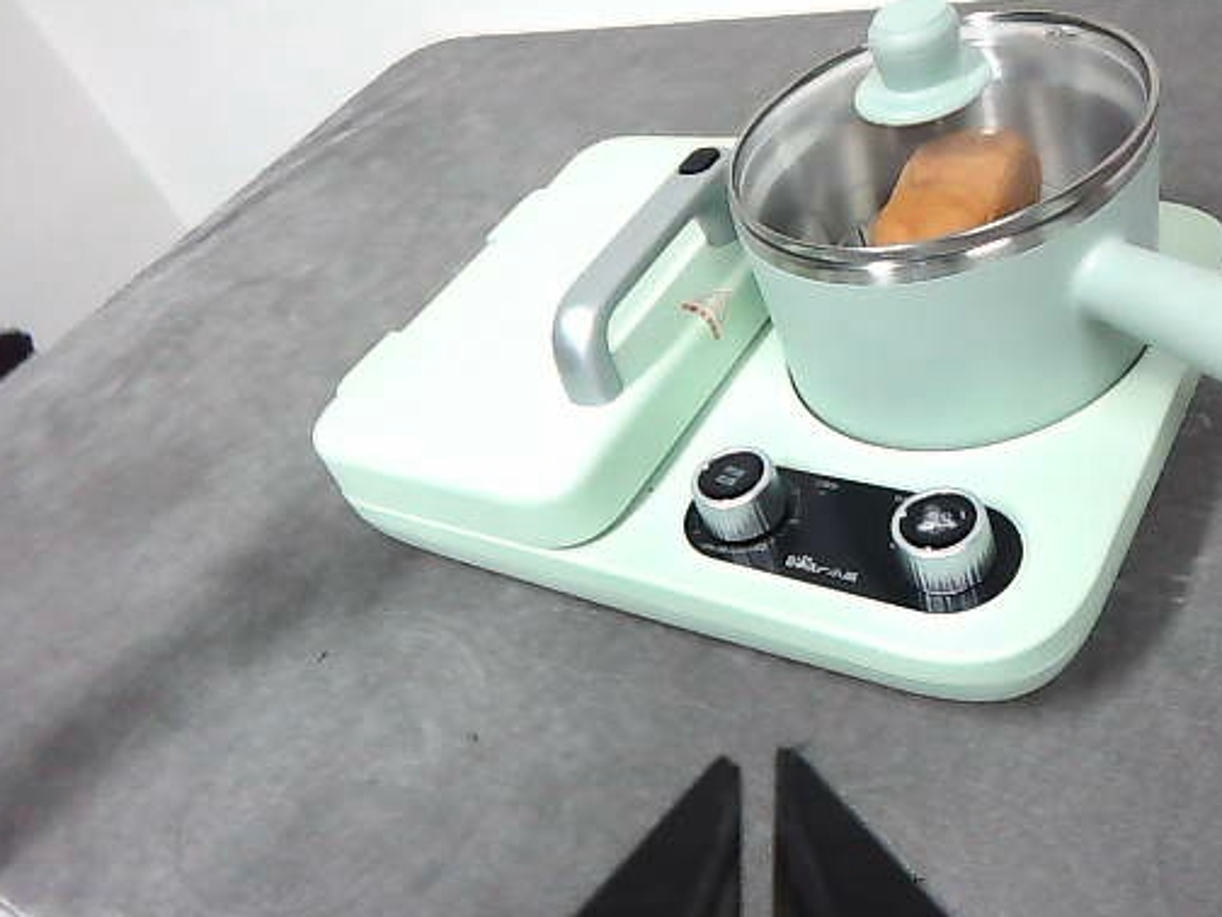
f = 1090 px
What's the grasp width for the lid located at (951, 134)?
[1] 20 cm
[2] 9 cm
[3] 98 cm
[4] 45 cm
[2] 9 cm
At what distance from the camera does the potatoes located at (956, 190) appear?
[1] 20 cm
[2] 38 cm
[2] 38 cm
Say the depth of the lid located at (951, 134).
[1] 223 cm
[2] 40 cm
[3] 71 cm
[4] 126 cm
[2] 40 cm
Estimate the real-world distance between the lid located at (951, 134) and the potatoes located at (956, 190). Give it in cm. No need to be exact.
3 cm
